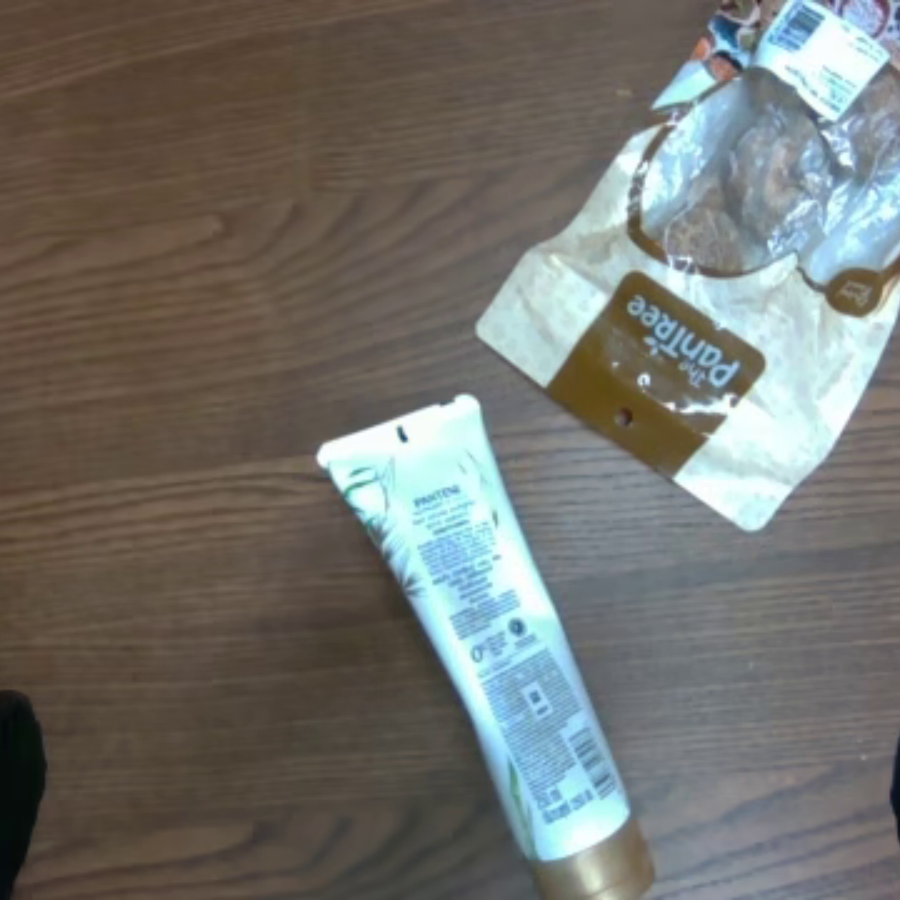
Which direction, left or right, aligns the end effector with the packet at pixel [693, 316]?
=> Right
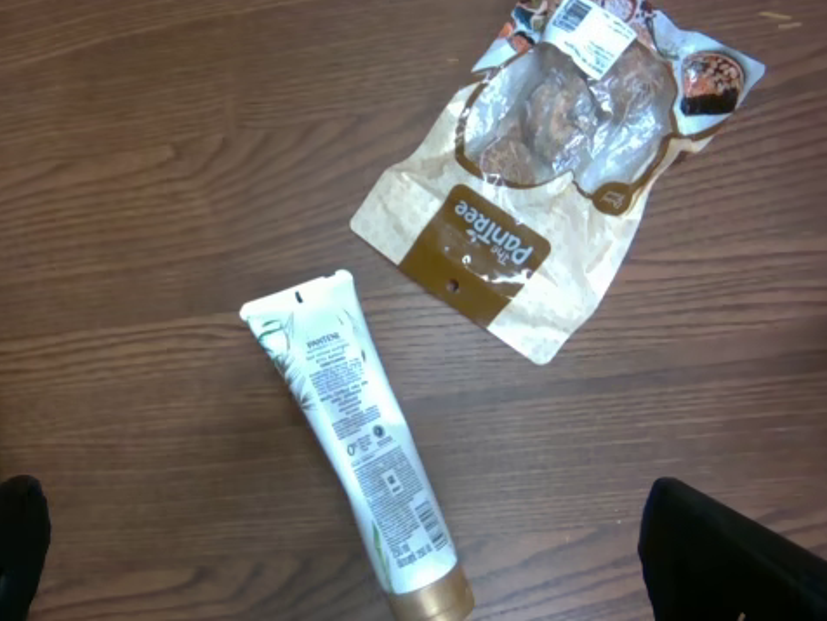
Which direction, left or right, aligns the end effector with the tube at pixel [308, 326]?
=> Left
